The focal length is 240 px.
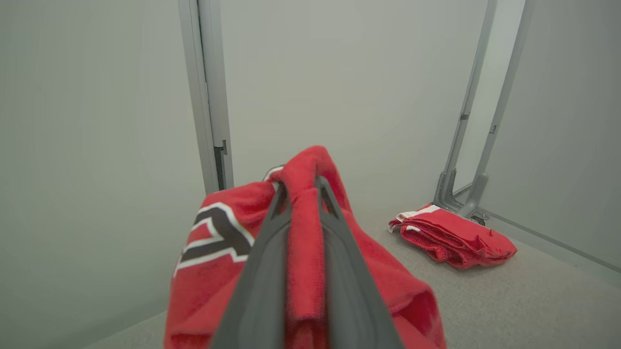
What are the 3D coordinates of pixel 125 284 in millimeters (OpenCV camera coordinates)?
(-387, 238, 474)

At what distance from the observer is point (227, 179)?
543mm

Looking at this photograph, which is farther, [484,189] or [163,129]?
[484,189]

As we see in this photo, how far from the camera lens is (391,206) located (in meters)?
0.980

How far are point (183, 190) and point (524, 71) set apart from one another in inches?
46.29

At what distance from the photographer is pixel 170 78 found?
16.20 inches

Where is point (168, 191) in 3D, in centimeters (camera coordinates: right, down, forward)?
(-28.9, 4.4, 47.0)

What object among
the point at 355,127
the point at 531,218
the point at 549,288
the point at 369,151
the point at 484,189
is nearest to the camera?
the point at 549,288

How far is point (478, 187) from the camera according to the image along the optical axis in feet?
3.559

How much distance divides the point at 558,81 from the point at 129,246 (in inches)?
51.73

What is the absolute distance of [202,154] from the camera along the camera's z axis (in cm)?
48.9

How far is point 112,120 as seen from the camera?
382 millimetres

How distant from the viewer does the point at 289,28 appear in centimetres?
50.0

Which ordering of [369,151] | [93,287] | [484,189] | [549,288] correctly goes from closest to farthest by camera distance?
[549,288]
[93,287]
[369,151]
[484,189]

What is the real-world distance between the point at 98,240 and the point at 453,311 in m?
0.594

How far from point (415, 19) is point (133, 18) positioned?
0.719 metres

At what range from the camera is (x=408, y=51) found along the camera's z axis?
2.415ft

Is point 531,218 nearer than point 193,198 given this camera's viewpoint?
No

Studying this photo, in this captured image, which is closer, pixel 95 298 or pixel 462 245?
pixel 462 245

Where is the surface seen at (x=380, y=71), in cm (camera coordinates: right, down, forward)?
(20.0, -28.8, 69.7)

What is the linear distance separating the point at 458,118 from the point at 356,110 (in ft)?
2.148

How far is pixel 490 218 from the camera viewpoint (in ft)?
3.456

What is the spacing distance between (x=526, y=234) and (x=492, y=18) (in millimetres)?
871
